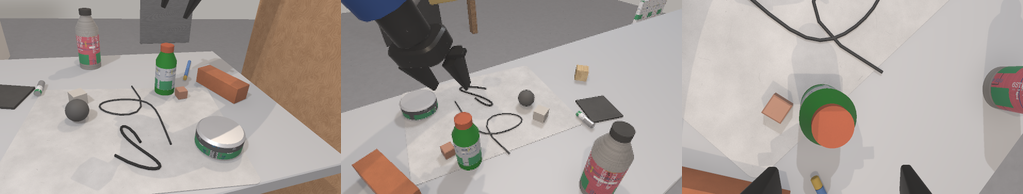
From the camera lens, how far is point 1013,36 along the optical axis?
12.88 inches

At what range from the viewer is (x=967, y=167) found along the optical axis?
33.4 centimetres

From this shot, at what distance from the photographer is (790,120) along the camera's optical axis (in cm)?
28.2

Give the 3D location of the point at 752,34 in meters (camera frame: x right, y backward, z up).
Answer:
(-0.105, -0.265, 0.066)

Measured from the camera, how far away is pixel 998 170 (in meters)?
1.401

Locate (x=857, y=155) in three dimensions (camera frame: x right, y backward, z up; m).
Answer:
(0.006, -0.302, -0.070)

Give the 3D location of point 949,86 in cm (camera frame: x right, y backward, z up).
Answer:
(12.5, -31.6, 1.4)

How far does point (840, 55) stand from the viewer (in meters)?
0.285

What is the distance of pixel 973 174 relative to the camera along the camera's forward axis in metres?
0.337

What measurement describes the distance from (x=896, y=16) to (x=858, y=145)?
16.1 centimetres

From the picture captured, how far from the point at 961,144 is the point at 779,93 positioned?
0.792 feet

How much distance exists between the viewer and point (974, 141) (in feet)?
1.089

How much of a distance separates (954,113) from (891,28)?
0.454 feet

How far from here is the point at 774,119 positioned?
0.842ft

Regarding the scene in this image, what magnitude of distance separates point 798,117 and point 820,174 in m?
0.073

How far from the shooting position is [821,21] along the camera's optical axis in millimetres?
277
